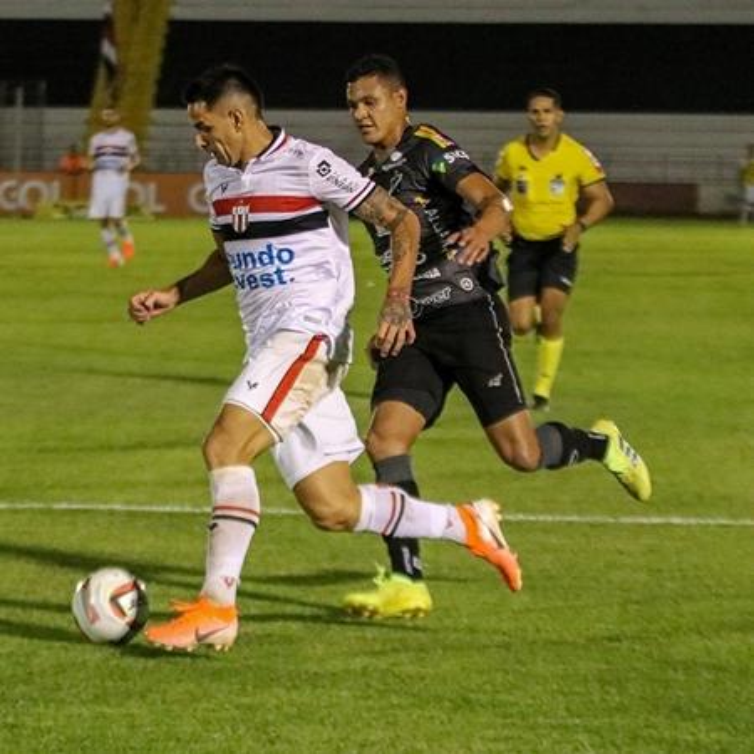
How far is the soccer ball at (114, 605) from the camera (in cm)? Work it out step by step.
Endpoints: (70, 605), (148, 605)
Actual size ~ 26.9 cm
Apparent size = 148 - 70 = 78 px
Focal length ~ 4280 px
Depth = focal length * actual size / apparent size = 4280 * 26.9 / 78 = 1476.1 cm
